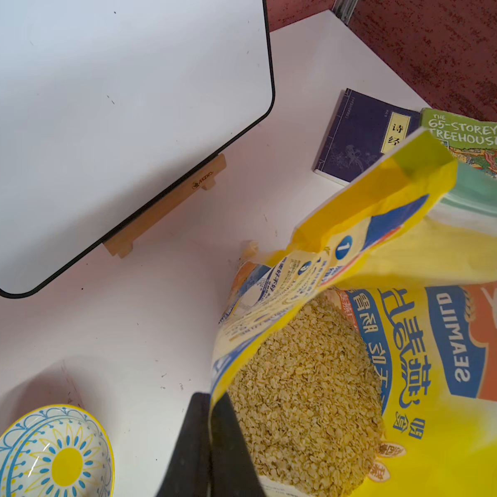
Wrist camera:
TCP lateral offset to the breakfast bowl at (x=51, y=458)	Left 16.8 cm
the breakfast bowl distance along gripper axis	10.7 cm
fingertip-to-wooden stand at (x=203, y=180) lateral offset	Left 0.9 cm
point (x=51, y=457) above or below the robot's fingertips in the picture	Below
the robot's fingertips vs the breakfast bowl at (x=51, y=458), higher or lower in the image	Higher
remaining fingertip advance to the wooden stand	30.7 cm
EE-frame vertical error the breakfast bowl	Down 23.2 cm
